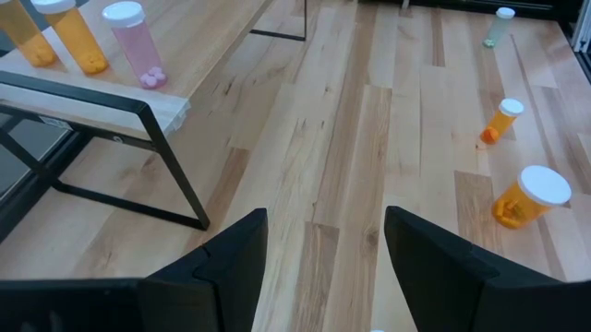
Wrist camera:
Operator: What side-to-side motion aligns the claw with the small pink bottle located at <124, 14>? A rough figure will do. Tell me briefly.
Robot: 13 centimeters to the left.
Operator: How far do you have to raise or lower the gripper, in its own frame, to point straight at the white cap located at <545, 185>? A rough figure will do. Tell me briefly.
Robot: It's 6 centimeters down.
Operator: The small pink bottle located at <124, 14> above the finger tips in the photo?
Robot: Yes.
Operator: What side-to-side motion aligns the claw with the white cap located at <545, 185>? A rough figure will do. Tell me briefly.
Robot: 24 centimeters to the right.
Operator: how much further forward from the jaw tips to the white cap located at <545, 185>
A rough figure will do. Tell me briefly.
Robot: 18 centimeters from the fingertips.
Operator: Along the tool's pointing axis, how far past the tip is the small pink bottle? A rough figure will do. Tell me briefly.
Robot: Looks like 13 centimeters.
